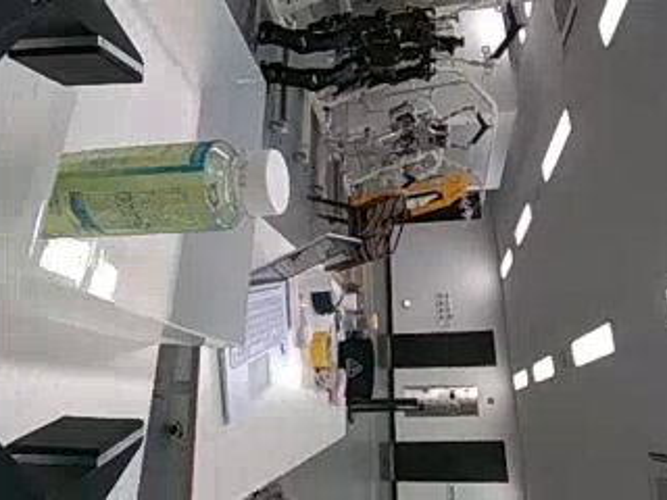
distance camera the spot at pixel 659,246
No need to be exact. The camera is 316 cm from the spot at pixel 659,246.
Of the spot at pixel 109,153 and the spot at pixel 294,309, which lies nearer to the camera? Looks like the spot at pixel 109,153.
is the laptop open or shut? The laptop is open, with its keyboard exposed.
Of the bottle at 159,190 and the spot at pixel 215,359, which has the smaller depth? Closer: the bottle at 159,190
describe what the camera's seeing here A sideways view of a lab-like room, with a white-capped bottle with a green and yellow look on a glossy white surface between two black gripper fingers, an open laptop and assorted items on a white table behind it, and robot-like figures on stands and a chair with an orange jacket-like item further back.
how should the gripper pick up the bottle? Close the jaws gently around the middle of its body and keep it upright while lifting, so the plastic isn't crushed.
